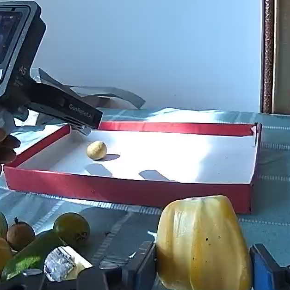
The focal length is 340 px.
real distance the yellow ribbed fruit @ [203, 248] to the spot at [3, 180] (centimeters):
41.5
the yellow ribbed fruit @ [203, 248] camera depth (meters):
0.121
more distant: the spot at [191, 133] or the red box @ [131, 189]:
spot at [191, 133]
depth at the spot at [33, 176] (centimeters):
41.2
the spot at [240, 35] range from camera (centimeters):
77.1
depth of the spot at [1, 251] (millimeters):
290
